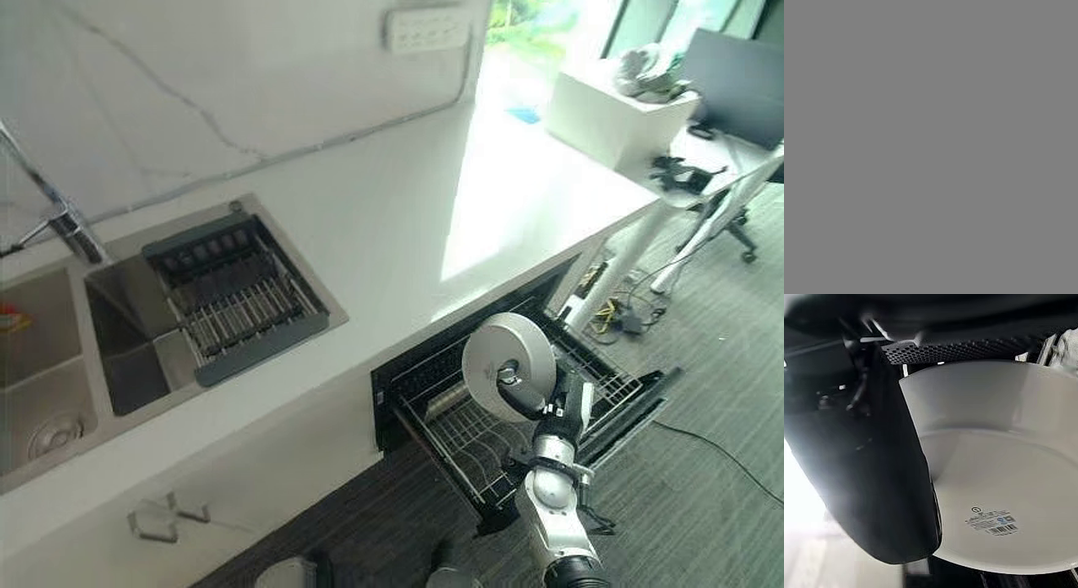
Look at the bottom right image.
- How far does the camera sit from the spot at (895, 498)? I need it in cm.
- 6.8 cm
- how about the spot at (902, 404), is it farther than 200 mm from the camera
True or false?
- false
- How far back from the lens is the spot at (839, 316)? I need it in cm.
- 4.7 cm
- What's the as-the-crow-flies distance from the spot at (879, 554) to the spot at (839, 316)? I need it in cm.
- 7.2 cm
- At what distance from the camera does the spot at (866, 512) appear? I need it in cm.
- 7.0 cm
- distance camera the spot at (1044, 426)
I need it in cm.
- 8.9 cm
